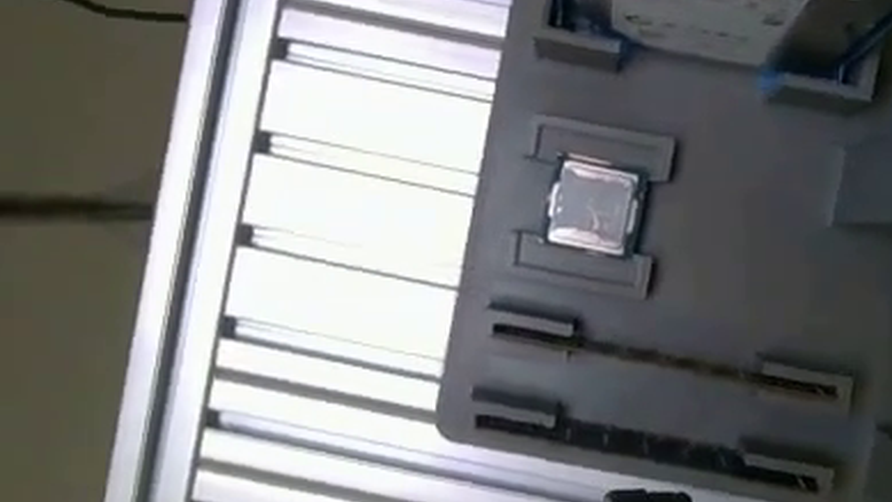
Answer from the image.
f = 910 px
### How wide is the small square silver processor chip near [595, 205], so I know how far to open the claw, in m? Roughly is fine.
About 0.04 meters, judging by the image.

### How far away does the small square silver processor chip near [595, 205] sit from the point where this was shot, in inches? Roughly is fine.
Close to 14 inches.

